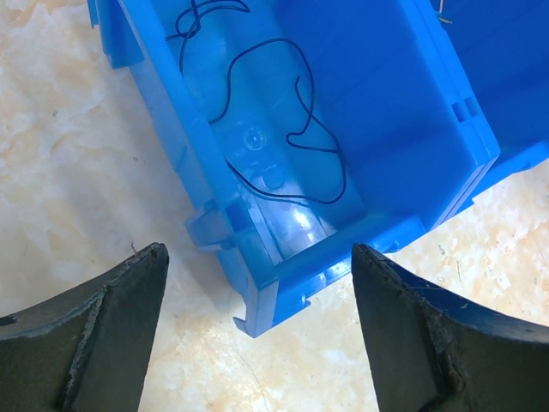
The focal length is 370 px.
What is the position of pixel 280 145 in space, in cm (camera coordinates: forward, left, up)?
(28.8, -0.4, 4.7)

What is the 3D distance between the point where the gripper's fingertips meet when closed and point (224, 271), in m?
0.12

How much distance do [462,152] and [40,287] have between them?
10.30 inches

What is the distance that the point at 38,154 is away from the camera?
23.2 centimetres

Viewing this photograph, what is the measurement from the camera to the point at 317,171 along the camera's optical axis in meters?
0.29

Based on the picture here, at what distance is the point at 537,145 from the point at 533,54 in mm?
72

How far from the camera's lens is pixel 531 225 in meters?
0.38

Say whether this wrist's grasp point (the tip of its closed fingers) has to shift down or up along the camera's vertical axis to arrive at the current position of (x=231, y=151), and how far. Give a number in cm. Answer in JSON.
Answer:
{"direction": "up", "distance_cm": 6.0}

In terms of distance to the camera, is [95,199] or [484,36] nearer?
[95,199]

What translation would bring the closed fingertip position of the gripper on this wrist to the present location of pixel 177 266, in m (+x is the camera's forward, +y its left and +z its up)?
(0.104, 0.060, -0.022)

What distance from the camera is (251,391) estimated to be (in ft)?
0.85

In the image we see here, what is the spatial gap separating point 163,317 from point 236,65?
192mm

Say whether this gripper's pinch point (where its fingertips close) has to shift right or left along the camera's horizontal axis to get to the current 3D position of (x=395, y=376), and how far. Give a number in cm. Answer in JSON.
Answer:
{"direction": "right", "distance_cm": 3.9}

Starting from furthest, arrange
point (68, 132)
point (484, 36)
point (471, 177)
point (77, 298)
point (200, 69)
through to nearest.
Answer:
1. point (484, 36)
2. point (200, 69)
3. point (68, 132)
4. point (471, 177)
5. point (77, 298)

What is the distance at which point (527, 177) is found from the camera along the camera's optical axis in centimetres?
38.5

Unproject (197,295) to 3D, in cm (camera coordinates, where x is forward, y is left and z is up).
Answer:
(25.5, 5.4, -6.2)

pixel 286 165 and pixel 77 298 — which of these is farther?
pixel 286 165

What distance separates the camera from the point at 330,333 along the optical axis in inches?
11.25

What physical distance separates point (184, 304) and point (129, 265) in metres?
0.14

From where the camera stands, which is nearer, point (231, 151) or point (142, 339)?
point (142, 339)

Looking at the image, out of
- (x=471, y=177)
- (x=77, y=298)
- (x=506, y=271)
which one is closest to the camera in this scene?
(x=77, y=298)

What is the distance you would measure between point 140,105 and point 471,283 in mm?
318

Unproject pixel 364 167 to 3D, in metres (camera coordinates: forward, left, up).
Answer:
(0.283, -0.067, 0.029)

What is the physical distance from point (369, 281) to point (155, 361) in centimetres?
17.6

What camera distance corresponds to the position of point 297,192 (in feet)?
0.94

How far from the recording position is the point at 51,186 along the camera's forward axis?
232 millimetres

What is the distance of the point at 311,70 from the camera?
290 millimetres
